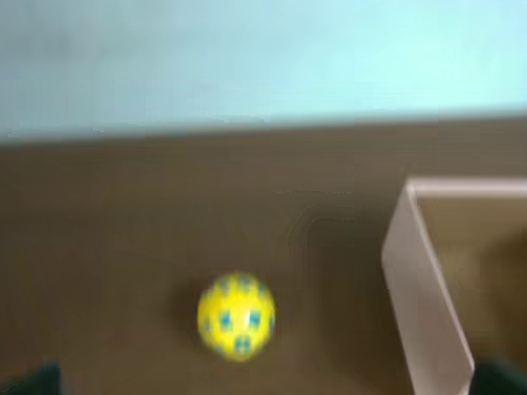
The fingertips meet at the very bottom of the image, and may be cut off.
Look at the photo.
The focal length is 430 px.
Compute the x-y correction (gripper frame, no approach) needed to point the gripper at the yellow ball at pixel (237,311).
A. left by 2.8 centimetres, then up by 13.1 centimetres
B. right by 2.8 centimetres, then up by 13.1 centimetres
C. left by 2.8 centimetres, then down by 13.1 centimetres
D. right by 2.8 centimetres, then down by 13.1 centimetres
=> C
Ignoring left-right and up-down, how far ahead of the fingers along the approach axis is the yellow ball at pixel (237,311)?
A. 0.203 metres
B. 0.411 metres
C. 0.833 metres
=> A
